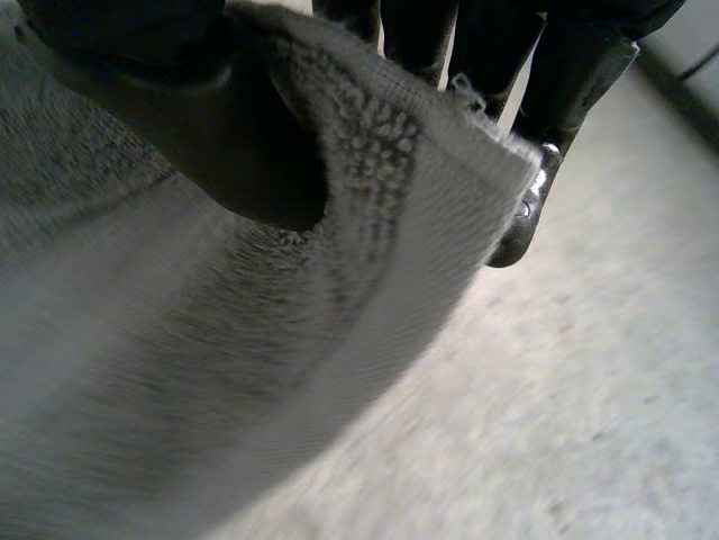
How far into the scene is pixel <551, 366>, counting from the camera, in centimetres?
64.4
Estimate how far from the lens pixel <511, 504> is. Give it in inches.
21.3
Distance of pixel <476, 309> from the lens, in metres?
0.650
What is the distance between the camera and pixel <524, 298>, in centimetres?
68.5
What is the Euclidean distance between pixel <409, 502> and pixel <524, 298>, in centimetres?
34.6
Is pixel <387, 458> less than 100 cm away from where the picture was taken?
Yes.
